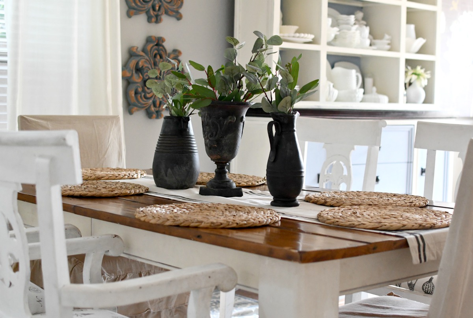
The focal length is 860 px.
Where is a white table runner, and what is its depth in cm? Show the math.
Pixel: (304, 213)
Endpoints: (122, 180), (444, 244)
Apparent span = sqrt((444 - 122)^2 + (244 - 180)^2) = 328 px
True span: about 86.4 cm
Distance = focal length * true span / apparent span = 860 * 86.4 / 328 = 226.5 cm
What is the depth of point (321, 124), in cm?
315.0
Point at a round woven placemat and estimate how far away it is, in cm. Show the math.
Pixel: (207, 214)
Endpoints: (135, 213), (279, 217)
Apparent span = sqrt((279 - 135)^2 + (217 - 213)^2) = 144 px
True span: about 35.6 cm
Distance = focal length * true span / apparent span = 860 * 35.6 / 144 = 212.6 cm
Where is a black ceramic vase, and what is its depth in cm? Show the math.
Pixel: (222, 143)
Endpoints: (219, 196), (225, 101)
Apparent span = sqrt((225 - 219)^2 + (196 - 101)^2) = 95 px
True span: about 27.2 cm
Distance = focal length * true span / apparent span = 860 * 27.2 / 95 = 246.2 cm
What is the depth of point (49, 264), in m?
1.815
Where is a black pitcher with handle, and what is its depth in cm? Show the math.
Pixel: (284, 160)
Endpoints: (282, 113), (286, 206)
Apparent span = sqrt((286 - 282)^2 + (206 - 113)^2) = 93 px
True span: about 24.9 cm
Distance = focal length * true span / apparent span = 860 * 24.9 / 93 = 230.3 cm
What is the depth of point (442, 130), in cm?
290.3
